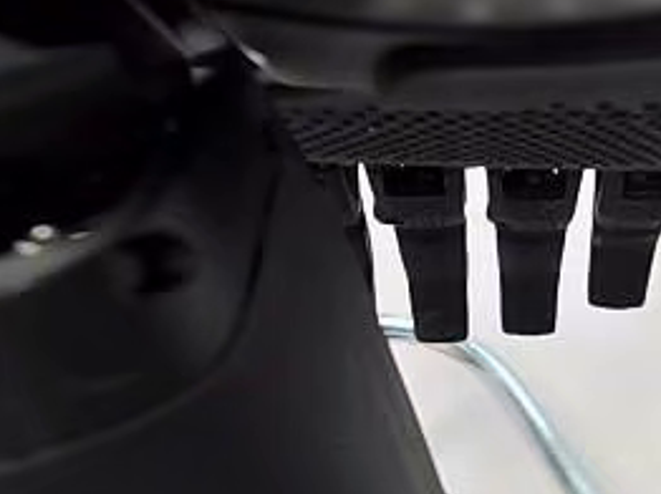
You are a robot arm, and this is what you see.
Operator: So which is further, the spot at [356, 1] or the spot at [624, 333]?
Robot: spot at [624, 333]
Operator: I'd like the distance from the camera to the spot at [354, 109]. Report lengths in meters.
Robot: 0.071
Operator: Determine the distance from the spot at [624, 333] to the spot at [97, 331]. Report lengths in meters.
Robot: 0.432
Operator: Checking: how far is the spot at [223, 59] from my camera right now in meters?
Robot: 0.061
Operator: What distance is the spot at [551, 107] from the camera at in meters?
Robot: 0.069
Operator: Please tell me the depth of the spot at [334, 384] as seen from the camera. Report lengths in meters.
Robot: 0.067
Operator: i need the depth for the spot at [97, 331]
Report lengths in meters.
Robot: 0.056
Operator: Estimate how far the spot at [551, 107] lies from the spot at [223, 59] in the physical scene. Report lengths in meters.
Robot: 0.029
